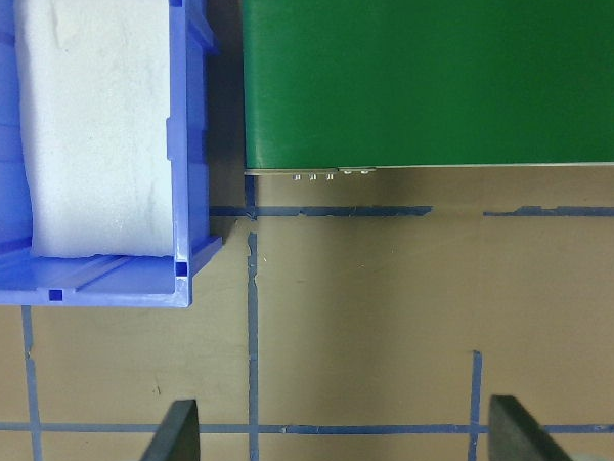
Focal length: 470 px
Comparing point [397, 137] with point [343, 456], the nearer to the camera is point [397, 137].
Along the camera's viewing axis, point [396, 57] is 399 mm out.
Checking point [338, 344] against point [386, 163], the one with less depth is point [386, 163].
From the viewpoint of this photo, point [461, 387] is 511 mm away.
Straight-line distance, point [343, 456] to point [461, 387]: 149 mm.
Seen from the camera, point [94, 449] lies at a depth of 516 mm.
